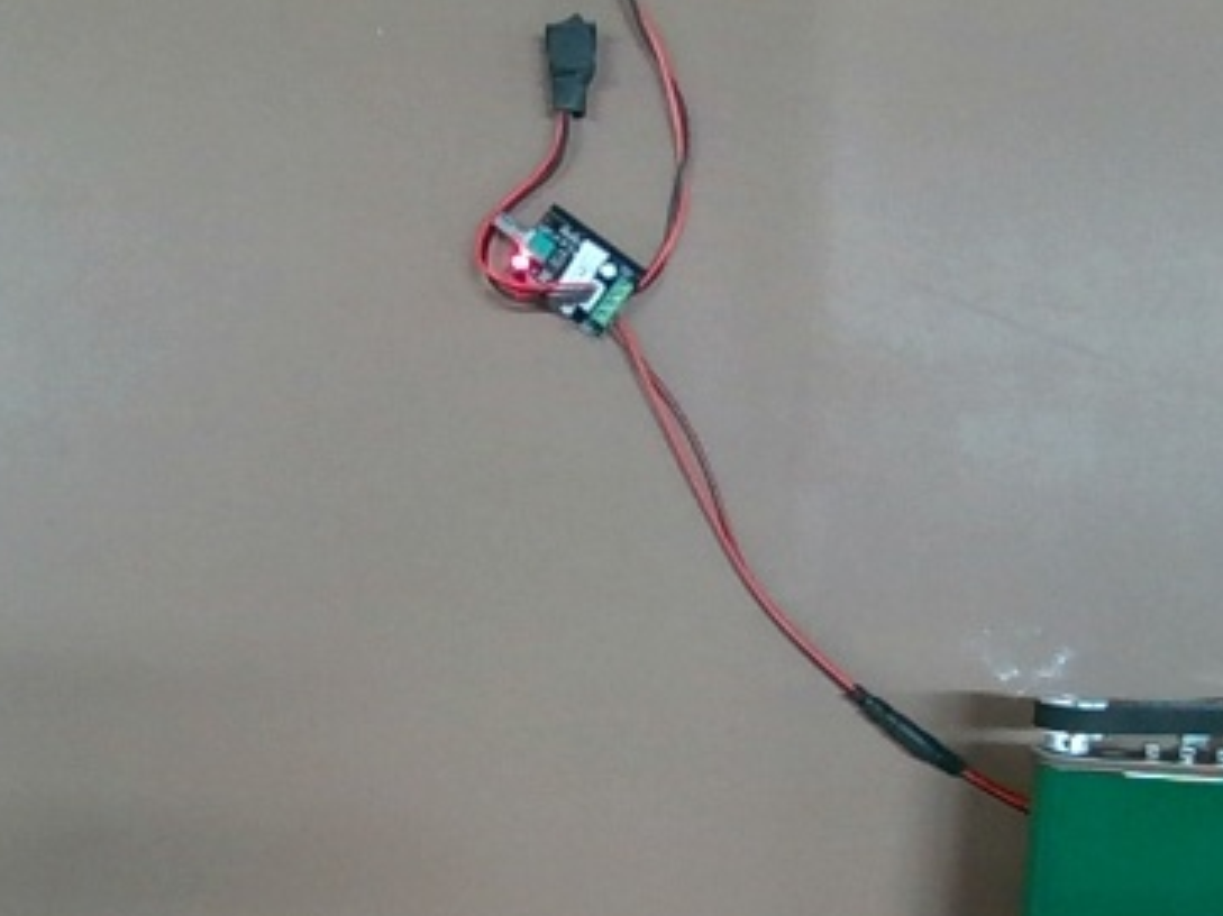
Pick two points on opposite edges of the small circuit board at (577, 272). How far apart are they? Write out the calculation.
Actual span ≈ 5.1 cm
Endpoints: (526, 235), (624, 306)
Span in pixels = √((624 − 526)² + (306 − 235)²) = 121 px
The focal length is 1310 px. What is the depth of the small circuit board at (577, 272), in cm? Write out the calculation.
Depth = focal length × actual span ÷ span in pixels = 1310 × 5.1 ÷ 121 = 55.2 cm
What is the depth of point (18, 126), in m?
0.555
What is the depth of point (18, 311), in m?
0.562
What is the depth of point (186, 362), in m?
0.563
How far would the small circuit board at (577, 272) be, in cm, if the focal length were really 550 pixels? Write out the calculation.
Depth = focal length × actual span ÷ span in pixels = 550 × 5.1 ÷ 121 = 23.2 cm
